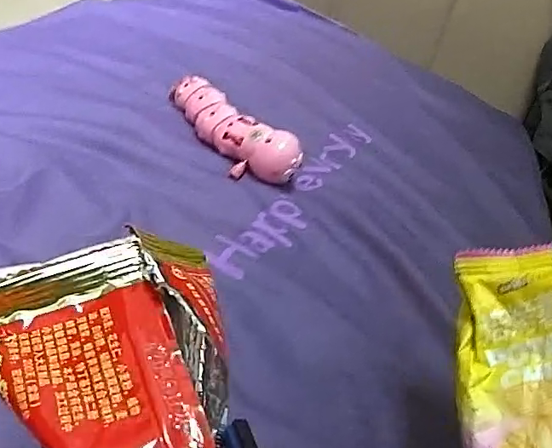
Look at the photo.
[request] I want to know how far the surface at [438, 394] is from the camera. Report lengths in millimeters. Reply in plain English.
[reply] Relative to the camera, the surface at [438, 394] sits at a depth of 245 millimeters.
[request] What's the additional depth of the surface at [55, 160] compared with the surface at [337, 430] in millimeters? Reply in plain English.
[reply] The camera's distance to the surface at [55, 160] is greater than its distance to the surface at [337, 430] by 91 millimeters.
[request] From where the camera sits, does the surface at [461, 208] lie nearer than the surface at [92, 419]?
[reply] no
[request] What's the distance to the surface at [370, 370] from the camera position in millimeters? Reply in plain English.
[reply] The surface at [370, 370] has a depth from the camera of 245 millimeters.
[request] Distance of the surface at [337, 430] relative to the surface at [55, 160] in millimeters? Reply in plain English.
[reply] Between the surface at [55, 160] and the surface at [337, 430], the distance is 228 millimeters.
